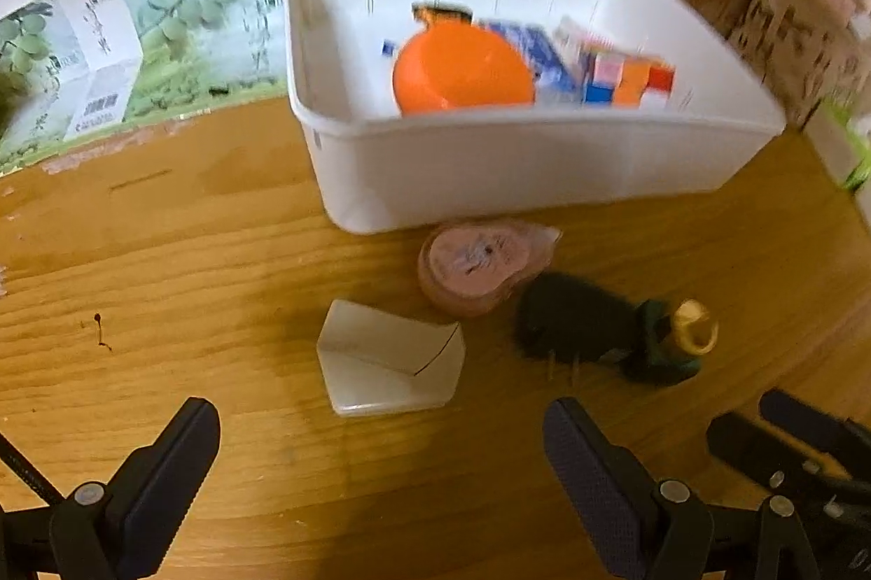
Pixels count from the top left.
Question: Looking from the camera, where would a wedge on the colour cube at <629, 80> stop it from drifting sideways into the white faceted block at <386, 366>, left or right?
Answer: left

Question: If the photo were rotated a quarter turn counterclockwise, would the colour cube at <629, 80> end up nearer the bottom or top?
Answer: top

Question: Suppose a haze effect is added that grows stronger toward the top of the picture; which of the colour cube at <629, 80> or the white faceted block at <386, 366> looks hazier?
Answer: the colour cube

